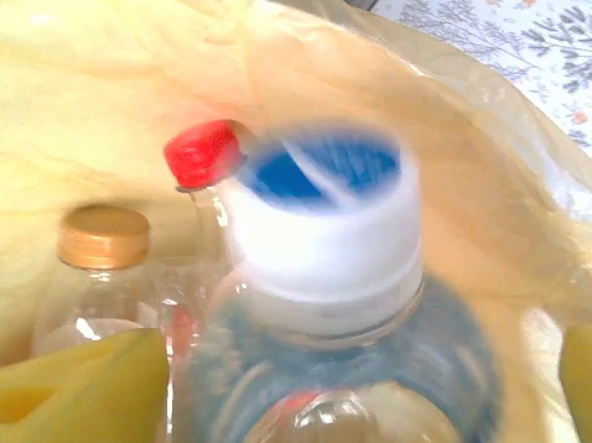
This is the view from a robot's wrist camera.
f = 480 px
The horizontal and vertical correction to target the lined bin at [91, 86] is 90 millimetres to the left and 28 millimetres up.
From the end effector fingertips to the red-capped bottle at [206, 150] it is 122 millimetres.
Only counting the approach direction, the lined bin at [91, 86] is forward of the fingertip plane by 87 millimetres.
